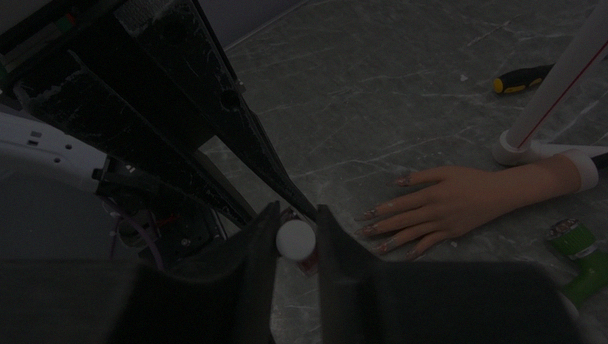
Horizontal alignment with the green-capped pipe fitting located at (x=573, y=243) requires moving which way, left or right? right
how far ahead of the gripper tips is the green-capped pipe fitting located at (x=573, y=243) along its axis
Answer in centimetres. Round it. 7 cm
